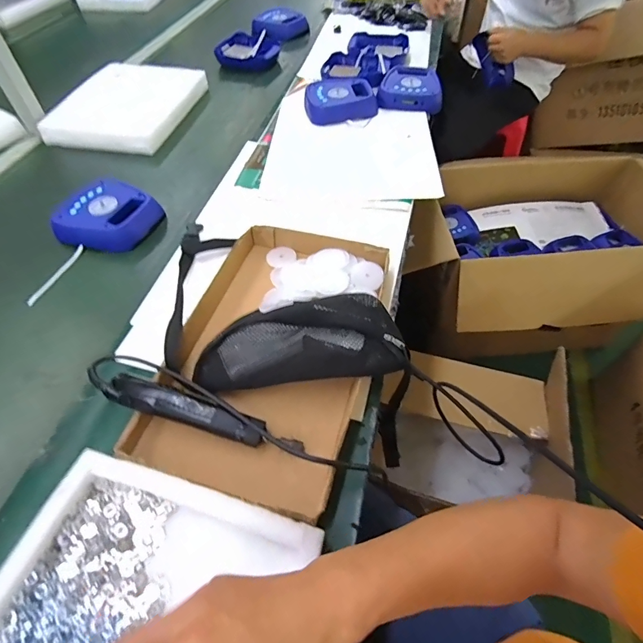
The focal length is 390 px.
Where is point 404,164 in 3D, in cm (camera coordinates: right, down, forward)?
(17.7, -33.2, 83.2)

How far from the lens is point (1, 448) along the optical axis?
1.704 feet

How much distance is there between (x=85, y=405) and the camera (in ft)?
1.720

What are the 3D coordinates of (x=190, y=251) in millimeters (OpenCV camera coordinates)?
(-228, -121, 680)

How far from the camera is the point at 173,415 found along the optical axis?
0.481 metres

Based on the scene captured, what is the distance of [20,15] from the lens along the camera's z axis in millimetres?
1370

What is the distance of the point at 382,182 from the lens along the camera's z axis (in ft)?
2.637

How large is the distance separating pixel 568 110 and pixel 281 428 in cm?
157.5

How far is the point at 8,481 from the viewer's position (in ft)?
1.654

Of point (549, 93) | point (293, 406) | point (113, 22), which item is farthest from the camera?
point (113, 22)

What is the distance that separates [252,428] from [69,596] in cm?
23.1

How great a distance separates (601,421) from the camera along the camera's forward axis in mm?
1143

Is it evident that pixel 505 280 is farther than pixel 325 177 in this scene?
Yes

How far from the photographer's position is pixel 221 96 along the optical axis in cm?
109.8

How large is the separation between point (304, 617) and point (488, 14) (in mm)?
1653

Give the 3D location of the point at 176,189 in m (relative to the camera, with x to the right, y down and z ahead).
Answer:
(-0.321, -0.291, 0.866)

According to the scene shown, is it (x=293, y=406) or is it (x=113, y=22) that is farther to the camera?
(x=113, y=22)

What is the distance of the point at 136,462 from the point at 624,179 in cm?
146.1

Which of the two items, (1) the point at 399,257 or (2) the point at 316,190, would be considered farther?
(2) the point at 316,190

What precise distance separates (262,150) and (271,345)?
554 mm

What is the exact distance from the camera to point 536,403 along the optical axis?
96.6 centimetres

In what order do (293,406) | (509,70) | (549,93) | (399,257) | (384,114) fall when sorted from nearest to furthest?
1. (293,406)
2. (399,257)
3. (384,114)
4. (509,70)
5. (549,93)

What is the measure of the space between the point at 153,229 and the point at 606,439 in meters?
1.293
